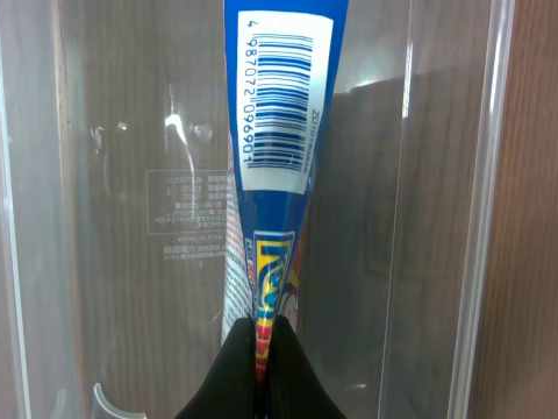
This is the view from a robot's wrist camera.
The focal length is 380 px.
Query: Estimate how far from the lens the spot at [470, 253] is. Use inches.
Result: I'd estimate 9.8 in.
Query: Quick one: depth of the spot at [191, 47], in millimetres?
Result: Roughly 167 mm from the viewpoint.
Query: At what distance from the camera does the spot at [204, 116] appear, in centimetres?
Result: Roughly 17.3 cm.
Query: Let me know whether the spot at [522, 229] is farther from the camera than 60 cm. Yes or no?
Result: No
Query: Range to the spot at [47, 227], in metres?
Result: I'd estimate 0.157 m.
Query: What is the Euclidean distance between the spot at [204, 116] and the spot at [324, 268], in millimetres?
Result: Somewhere around 103 mm.
